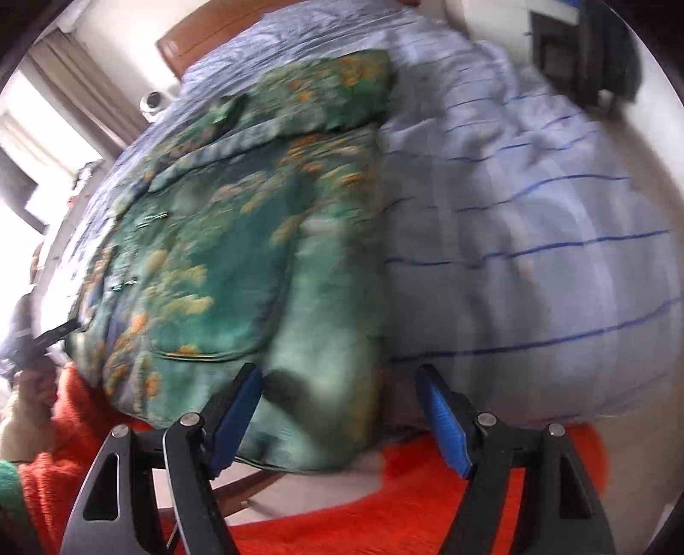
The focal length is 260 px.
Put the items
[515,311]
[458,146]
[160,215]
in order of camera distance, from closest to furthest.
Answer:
[515,311]
[458,146]
[160,215]

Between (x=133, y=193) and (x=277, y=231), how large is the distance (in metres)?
0.414

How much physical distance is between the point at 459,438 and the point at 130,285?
296 mm

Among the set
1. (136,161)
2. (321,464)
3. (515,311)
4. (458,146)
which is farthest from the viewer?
(136,161)

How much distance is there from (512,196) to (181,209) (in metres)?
0.295

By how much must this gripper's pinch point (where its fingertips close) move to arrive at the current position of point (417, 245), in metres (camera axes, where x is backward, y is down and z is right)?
(-0.021, -0.066, 0.047)

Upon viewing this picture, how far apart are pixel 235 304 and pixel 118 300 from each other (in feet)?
0.650

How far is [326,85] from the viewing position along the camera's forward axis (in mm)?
229

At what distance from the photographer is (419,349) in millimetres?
123

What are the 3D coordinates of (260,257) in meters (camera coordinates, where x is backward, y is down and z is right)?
(-0.146, -0.021, -0.044)

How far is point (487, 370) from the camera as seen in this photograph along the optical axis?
108 millimetres

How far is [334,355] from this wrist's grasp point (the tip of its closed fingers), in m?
0.027

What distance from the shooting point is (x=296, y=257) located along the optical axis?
0.447ft

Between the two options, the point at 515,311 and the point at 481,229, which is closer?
the point at 515,311

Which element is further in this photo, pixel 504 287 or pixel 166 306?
pixel 166 306

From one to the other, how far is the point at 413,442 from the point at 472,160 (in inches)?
7.88

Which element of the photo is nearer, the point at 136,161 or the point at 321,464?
the point at 321,464

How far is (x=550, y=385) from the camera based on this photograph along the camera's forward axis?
9.2 centimetres

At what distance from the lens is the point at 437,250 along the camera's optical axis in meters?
0.146

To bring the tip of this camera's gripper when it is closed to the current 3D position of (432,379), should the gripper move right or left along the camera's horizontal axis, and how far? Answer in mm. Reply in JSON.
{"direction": "right", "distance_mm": 37}

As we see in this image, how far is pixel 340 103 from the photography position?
0.212m

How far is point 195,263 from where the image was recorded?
0.170m

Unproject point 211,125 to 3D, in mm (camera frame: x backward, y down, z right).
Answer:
(-307, -260, -193)

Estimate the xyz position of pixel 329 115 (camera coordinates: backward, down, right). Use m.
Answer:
(-0.213, -0.175, -0.007)

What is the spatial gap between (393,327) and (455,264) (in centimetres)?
5.3

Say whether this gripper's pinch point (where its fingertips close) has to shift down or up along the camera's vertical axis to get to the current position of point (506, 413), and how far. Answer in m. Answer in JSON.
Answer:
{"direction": "down", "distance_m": 0.021}

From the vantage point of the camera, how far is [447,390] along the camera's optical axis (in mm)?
89
